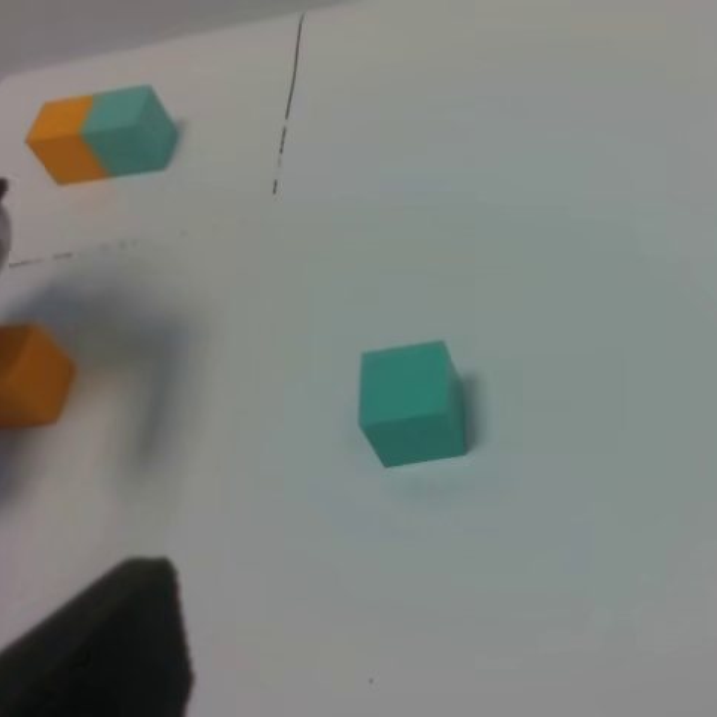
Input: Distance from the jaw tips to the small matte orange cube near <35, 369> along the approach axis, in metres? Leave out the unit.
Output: 0.341
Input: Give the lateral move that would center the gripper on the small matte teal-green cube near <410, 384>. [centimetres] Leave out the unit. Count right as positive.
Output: -3.2
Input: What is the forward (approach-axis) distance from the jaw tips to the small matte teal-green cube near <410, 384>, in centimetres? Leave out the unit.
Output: 27.4
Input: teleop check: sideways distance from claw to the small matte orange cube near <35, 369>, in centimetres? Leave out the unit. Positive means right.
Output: -23.3
